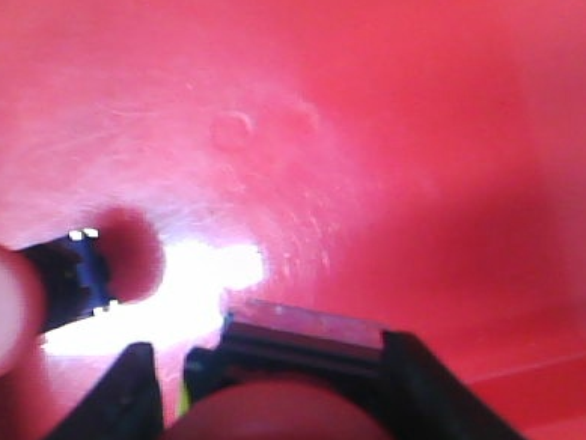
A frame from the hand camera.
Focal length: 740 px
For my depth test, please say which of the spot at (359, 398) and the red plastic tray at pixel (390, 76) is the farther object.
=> The red plastic tray at pixel (390, 76)
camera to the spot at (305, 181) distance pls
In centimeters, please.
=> 27.0 cm
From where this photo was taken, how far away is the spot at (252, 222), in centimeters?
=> 27.1 cm
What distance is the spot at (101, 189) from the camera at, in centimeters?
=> 27.2 cm
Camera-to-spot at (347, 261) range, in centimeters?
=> 26.9 cm
